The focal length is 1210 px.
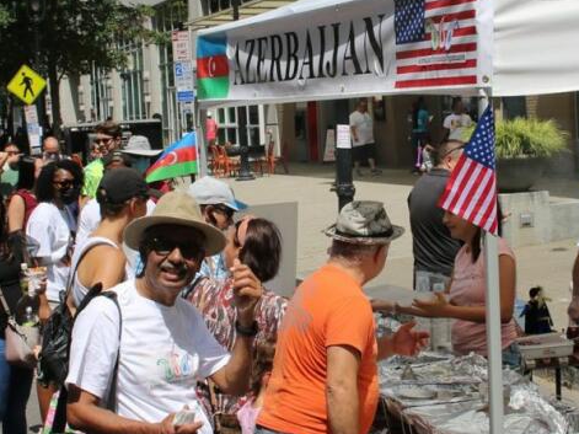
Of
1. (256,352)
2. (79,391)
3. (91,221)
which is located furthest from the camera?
(91,221)

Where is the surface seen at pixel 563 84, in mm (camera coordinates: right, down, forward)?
(935, -453, 4100)

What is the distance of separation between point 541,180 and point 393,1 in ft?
49.6

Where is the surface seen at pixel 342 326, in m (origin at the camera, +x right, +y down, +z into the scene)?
(0.18, 0.37, 4.04)

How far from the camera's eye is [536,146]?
18.1 m

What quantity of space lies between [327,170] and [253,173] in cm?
216

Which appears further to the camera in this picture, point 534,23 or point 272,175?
point 272,175

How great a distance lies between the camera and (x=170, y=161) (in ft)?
25.3

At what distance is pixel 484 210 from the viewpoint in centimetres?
404

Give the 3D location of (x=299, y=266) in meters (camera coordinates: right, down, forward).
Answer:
(0.13, 0.65, 15.95)

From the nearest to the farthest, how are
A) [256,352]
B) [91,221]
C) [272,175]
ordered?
[256,352] < [91,221] < [272,175]

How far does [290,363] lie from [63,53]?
37.7m

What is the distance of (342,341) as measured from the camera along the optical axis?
4.03 metres

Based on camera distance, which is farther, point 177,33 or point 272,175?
point 272,175

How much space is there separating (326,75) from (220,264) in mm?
1705

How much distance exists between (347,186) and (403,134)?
1839 cm

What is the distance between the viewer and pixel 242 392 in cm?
420

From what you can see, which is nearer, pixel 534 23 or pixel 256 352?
pixel 534 23

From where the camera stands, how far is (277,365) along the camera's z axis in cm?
430

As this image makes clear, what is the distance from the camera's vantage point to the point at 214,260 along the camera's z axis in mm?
6775

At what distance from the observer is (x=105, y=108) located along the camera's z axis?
2781 inches

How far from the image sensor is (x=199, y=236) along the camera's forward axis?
382 centimetres

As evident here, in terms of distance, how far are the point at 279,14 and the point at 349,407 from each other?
231 cm
